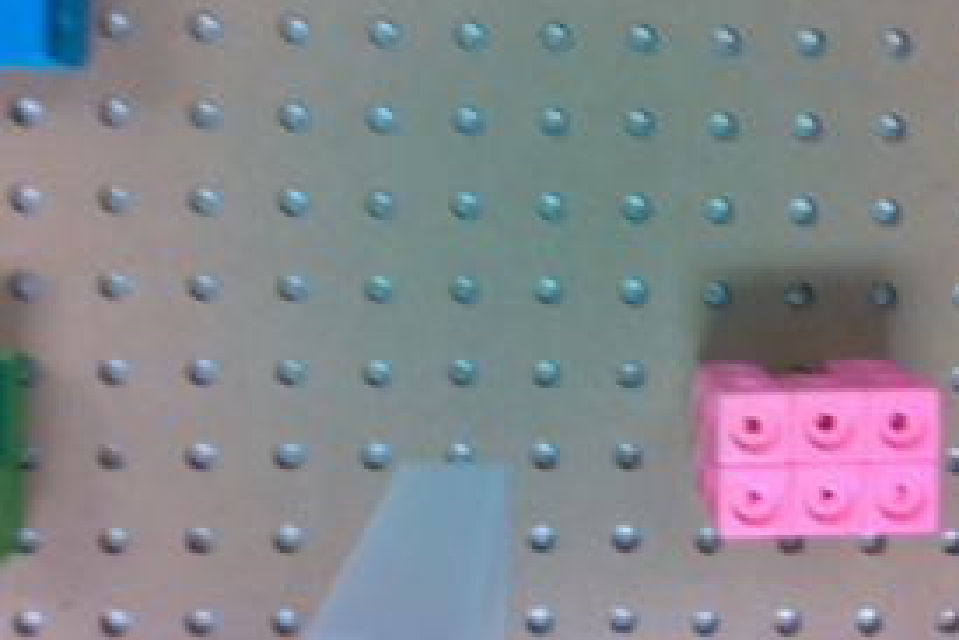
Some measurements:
The real width of the pink block seen at x=904, y=491 is roughly 1.8cm.
By my estimate, the pink block seen at x=904, y=491 is 29.3cm from the camera.
